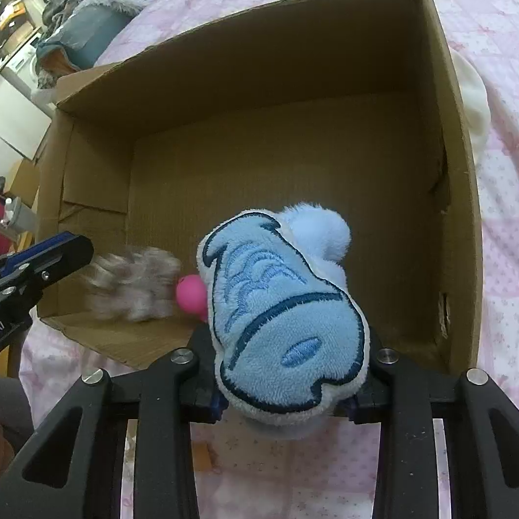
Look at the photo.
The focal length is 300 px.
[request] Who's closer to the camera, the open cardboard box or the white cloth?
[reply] The open cardboard box.
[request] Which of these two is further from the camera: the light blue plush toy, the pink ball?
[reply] The pink ball.
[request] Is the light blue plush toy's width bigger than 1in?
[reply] Yes.
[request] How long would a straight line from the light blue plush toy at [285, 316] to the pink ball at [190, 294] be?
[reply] 5.7in.
